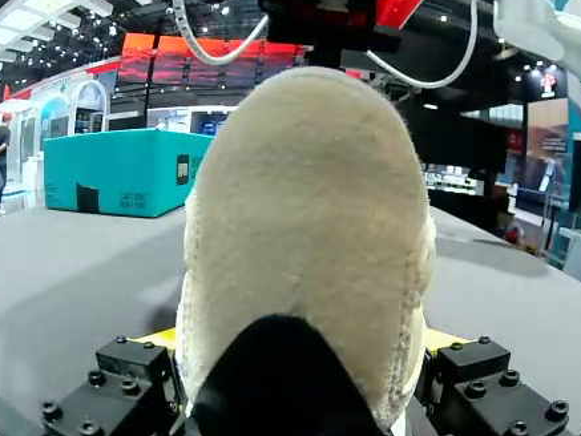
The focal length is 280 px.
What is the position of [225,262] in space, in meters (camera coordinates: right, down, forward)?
(-0.016, 0.010, 0.066)

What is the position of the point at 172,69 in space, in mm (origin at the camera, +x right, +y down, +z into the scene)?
(-2289, -2791, 4465)

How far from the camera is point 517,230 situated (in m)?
2.81

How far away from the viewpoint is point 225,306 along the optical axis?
6.4cm

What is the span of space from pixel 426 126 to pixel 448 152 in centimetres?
34.7

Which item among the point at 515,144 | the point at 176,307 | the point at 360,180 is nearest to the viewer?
the point at 360,180

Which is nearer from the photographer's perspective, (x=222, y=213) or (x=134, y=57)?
(x=222, y=213)

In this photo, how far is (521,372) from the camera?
105 mm

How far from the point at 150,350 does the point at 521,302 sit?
286 millimetres

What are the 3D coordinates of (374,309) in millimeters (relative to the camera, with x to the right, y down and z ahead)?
(19, 21, 62)

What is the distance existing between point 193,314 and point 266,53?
543.4cm

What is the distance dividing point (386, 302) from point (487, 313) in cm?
18.9

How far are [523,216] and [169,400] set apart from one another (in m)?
4.63

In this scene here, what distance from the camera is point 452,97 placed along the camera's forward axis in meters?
2.58

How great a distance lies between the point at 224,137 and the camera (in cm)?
6.8

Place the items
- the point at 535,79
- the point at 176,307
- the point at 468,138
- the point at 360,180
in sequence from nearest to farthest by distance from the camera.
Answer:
1. the point at 360,180
2. the point at 176,307
3. the point at 468,138
4. the point at 535,79

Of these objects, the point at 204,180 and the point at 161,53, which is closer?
the point at 204,180

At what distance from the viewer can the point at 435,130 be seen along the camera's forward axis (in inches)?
95.34

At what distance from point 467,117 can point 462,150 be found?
0.36 m

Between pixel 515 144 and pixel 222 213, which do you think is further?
pixel 515 144

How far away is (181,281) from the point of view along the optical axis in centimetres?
22.0

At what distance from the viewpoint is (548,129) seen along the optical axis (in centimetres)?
268.6

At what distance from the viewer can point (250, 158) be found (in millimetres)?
66
